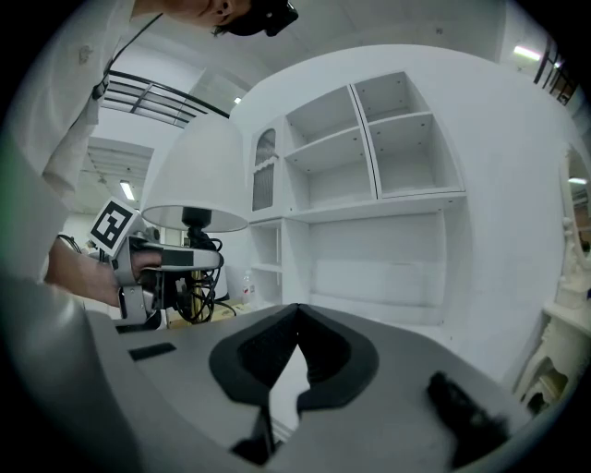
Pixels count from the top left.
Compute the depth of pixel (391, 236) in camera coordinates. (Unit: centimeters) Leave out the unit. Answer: 59.6
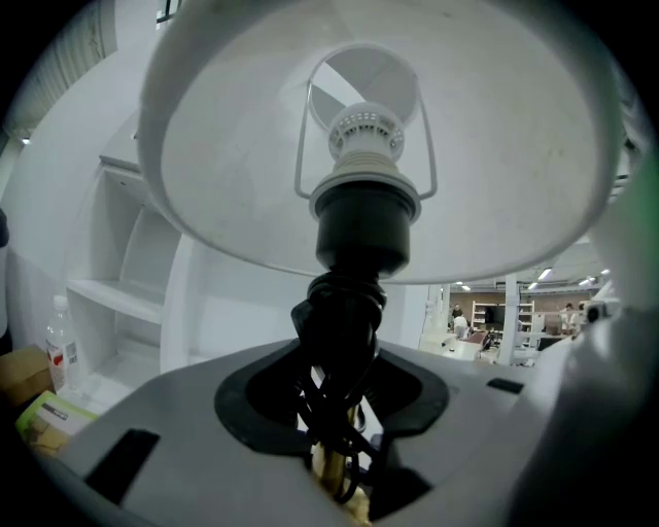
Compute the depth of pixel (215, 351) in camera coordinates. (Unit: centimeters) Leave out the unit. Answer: 42.0
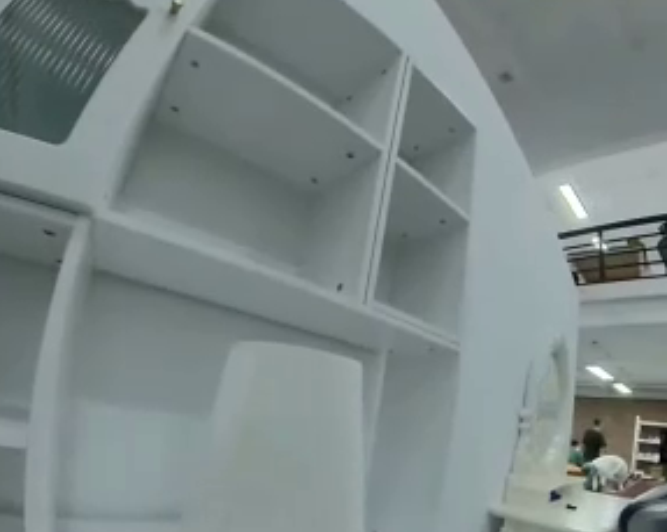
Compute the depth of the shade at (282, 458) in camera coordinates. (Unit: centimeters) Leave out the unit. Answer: 21.4
